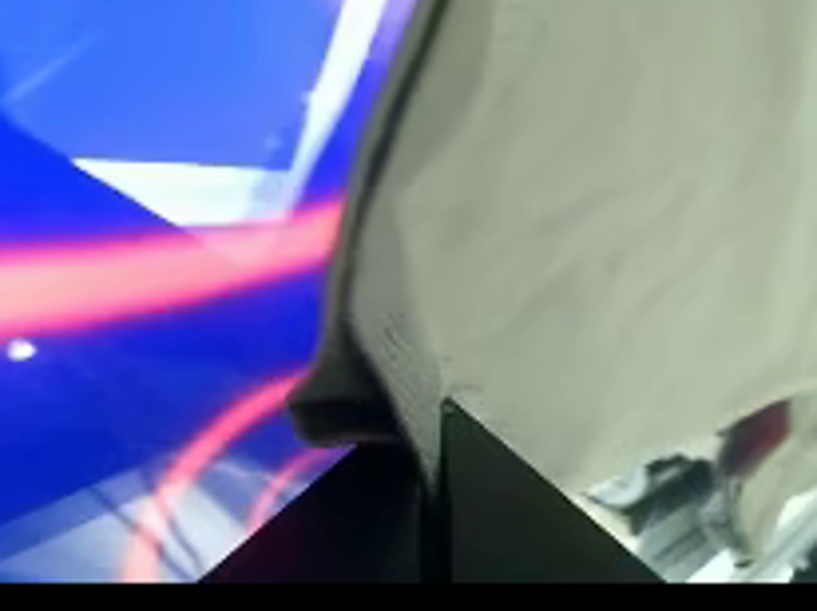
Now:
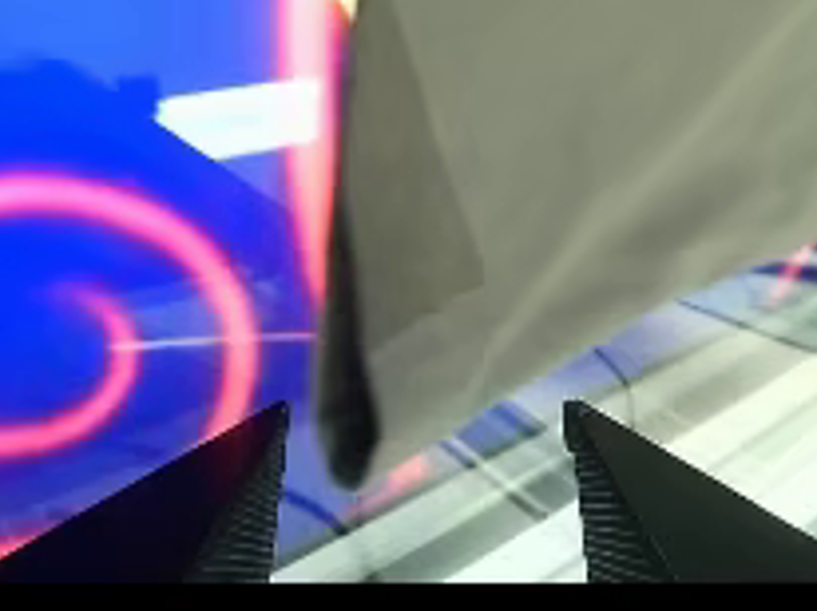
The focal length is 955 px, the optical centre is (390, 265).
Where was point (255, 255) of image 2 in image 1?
moved
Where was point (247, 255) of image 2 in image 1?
moved
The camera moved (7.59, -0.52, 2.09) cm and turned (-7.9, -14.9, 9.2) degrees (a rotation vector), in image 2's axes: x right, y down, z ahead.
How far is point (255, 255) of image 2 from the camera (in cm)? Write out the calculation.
Same point in image 1: it moved, so can't triangulate
Estimated depth ≈ 17.0 cm
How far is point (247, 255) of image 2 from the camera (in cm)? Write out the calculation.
Same point in image 1: it moved, so can't triangulate
Estimated depth ≈ 16.9 cm
